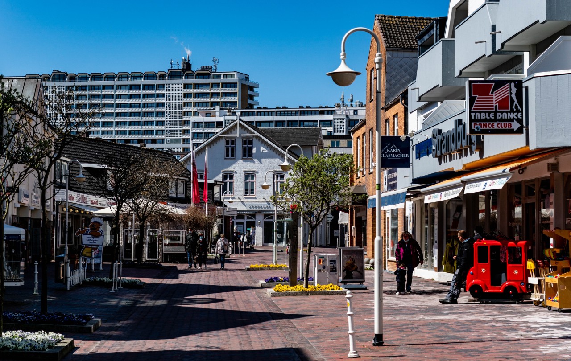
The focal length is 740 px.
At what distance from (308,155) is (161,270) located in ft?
136

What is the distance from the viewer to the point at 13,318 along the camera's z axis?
1300 cm

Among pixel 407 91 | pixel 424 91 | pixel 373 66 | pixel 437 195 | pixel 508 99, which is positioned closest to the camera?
pixel 508 99

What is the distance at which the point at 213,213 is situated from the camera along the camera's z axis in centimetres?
5219

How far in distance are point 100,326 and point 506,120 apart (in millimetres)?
9037

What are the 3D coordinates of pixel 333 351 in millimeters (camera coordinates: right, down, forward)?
(693, 2503, 10805)

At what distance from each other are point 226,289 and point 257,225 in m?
46.6

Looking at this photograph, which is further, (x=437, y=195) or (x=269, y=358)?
(x=437, y=195)

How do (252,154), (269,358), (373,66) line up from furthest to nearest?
(252,154), (373,66), (269,358)

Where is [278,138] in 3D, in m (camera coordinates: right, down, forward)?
(-0.72, -4.39, 77.12)

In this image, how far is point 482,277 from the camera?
674 inches

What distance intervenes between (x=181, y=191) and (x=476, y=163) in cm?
4280

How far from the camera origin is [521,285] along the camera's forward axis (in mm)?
16828

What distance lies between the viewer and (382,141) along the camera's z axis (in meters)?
12.5

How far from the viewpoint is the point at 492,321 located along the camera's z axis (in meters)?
13.5

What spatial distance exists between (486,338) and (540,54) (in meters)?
8.48

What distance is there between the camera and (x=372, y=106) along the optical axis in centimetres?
3553

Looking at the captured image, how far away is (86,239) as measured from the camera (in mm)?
25469

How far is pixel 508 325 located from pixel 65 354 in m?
7.40

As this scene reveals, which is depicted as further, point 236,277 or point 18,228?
point 236,277

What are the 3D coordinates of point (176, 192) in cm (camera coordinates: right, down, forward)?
(-806, 91, 5491)

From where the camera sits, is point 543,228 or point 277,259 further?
point 277,259

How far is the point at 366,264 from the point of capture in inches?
1403
